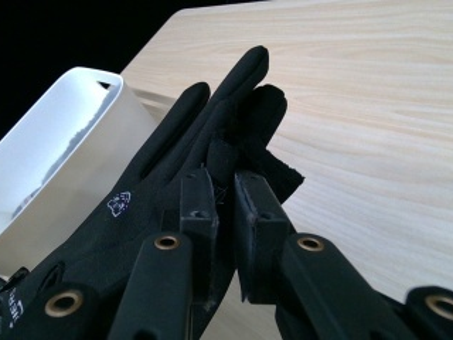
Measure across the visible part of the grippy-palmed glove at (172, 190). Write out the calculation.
Actual size: about 18.4 cm
Edge pixels: (3, 317), (284, 107)
Size in the image = sqrt((284 - 3)^2 + (317 - 107)^2) = 351 px
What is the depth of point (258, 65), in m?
0.14
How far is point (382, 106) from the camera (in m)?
0.28
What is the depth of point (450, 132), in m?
0.24
